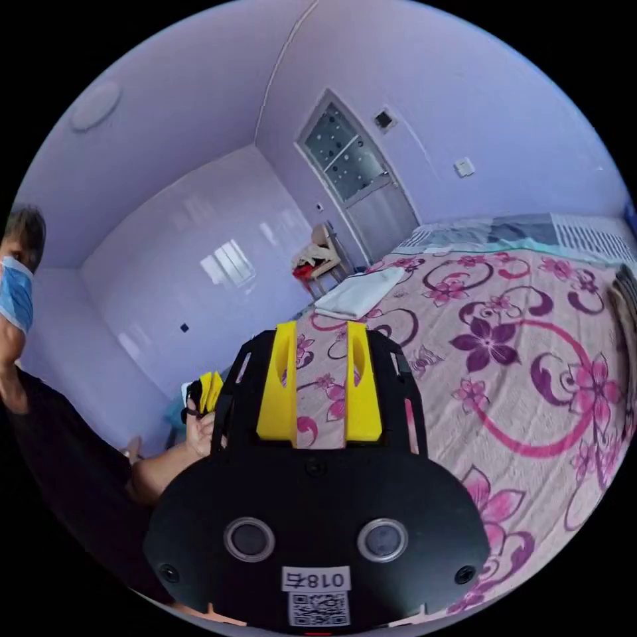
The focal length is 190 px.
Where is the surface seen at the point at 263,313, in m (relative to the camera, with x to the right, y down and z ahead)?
(-0.722, -0.142, 2.309)

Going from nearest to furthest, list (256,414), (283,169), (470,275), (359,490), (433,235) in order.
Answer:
1. (359,490)
2. (256,414)
3. (470,275)
4. (433,235)
5. (283,169)

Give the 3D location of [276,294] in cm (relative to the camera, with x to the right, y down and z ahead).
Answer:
(-56.4, -38.7, 232.4)

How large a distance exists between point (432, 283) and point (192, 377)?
2.688 metres

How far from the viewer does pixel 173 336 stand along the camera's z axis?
6.188ft

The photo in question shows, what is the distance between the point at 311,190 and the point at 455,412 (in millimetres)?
2213

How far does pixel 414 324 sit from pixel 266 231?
2.231m

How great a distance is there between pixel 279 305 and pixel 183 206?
1.770 meters

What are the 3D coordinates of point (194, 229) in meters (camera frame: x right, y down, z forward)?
(-1.479, -1.120, 1.741)

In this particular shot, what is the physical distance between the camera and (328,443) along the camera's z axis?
0.925 feet

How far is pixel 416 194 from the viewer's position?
962 millimetres

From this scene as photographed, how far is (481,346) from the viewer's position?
260mm

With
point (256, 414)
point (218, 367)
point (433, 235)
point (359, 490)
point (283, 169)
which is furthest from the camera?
point (218, 367)

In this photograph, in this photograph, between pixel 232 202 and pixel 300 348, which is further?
pixel 232 202

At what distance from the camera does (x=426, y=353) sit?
0.333 meters

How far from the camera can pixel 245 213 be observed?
1.945 m

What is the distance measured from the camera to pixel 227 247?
1961 millimetres

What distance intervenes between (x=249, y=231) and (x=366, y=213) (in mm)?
1404

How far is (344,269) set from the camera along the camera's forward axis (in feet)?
7.026

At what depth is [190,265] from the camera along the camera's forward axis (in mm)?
1825

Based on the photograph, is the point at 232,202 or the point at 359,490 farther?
the point at 232,202

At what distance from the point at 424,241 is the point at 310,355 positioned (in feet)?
2.681

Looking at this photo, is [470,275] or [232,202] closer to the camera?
[470,275]
